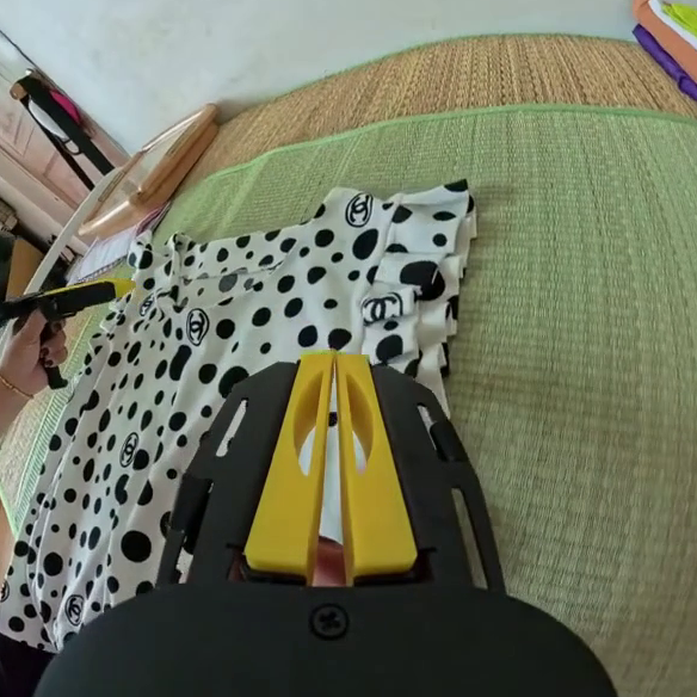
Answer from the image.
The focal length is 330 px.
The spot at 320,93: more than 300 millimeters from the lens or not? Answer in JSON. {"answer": true}
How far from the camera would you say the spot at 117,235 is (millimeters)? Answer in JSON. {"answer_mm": 564}
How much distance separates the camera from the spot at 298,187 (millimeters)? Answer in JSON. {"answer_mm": 355}
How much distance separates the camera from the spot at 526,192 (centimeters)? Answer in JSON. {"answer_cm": 22.8}
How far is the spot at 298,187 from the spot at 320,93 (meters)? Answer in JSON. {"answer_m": 0.277}
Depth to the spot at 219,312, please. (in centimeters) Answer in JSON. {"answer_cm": 29.3}
